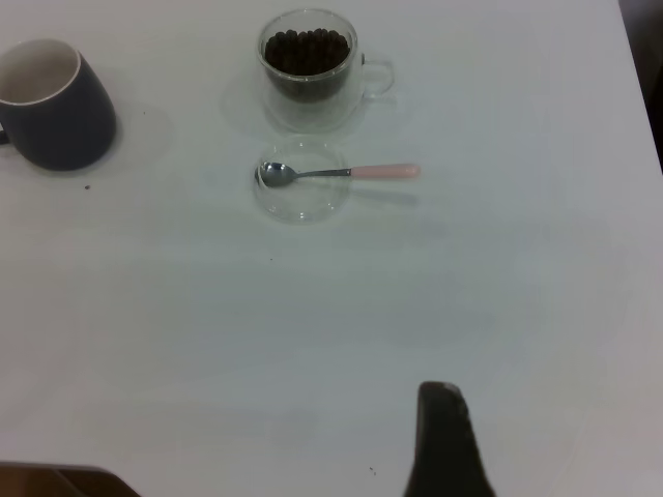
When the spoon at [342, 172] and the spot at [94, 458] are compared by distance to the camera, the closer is the spot at [94, 458].
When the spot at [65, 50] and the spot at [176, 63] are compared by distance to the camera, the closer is the spot at [65, 50].
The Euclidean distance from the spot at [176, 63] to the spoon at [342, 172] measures 21.5 cm.
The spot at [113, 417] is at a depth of 46.8 cm.
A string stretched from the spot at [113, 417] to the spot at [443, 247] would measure 29.2 cm.
